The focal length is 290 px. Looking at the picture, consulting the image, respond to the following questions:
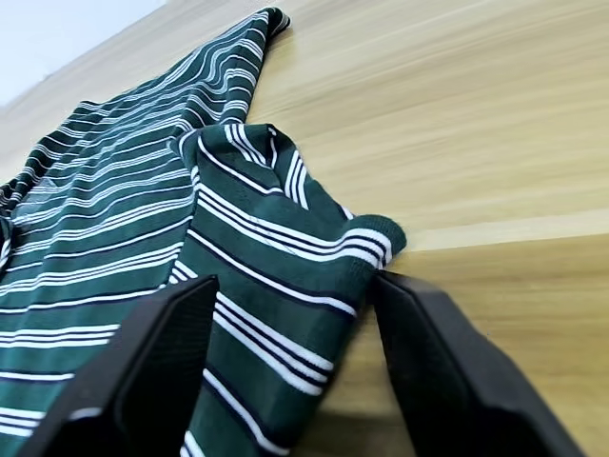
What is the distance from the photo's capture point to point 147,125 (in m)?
0.247

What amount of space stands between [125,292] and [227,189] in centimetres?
7.6

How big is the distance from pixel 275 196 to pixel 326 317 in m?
0.063

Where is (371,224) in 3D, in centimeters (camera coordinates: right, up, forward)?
(2.4, 0.8, 10.1)

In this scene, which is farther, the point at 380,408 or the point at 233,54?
the point at 233,54

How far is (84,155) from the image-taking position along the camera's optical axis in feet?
0.897

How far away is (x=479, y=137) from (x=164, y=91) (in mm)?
281

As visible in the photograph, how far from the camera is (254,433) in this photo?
0.299 ft

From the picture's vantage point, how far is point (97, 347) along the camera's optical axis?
0.453 feet

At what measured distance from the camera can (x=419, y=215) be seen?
11.4 cm

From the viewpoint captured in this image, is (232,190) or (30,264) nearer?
(232,190)

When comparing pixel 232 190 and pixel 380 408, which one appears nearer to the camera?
pixel 380 408

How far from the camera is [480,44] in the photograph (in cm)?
14.6

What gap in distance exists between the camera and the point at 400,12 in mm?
191

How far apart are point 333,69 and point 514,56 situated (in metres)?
0.100

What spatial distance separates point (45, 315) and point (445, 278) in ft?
0.673

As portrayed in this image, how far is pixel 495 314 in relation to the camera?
88 millimetres

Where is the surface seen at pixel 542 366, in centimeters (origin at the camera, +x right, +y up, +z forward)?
(6.5, -3.3, 7.9)

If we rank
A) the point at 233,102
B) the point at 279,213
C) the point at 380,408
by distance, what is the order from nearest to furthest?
the point at 380,408 < the point at 279,213 < the point at 233,102

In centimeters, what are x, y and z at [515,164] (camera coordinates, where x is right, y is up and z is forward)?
(7.8, 3.0, 10.7)

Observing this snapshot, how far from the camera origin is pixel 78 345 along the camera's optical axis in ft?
0.468

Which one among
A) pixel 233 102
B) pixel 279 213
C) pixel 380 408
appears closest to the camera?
pixel 380 408

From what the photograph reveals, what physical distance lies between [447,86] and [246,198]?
0.111 meters
